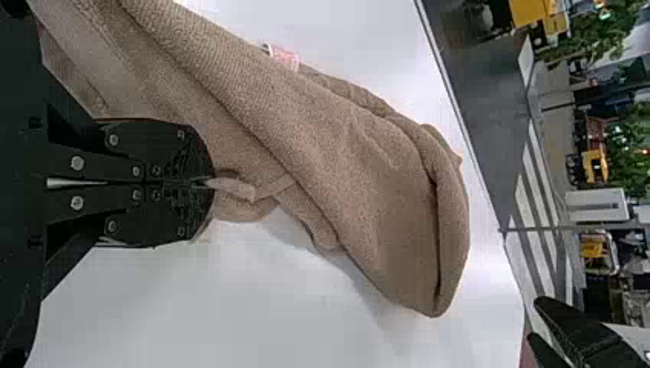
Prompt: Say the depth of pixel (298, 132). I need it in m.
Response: ~0.224 m

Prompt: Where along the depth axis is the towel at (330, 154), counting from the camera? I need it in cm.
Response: ~25.0 cm

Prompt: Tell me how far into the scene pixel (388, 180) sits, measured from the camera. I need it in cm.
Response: ~29.1 cm

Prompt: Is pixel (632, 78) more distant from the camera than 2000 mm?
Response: yes

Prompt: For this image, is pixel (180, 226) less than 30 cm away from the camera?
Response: yes

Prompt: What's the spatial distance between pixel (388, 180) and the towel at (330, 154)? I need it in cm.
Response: ~6.9 cm

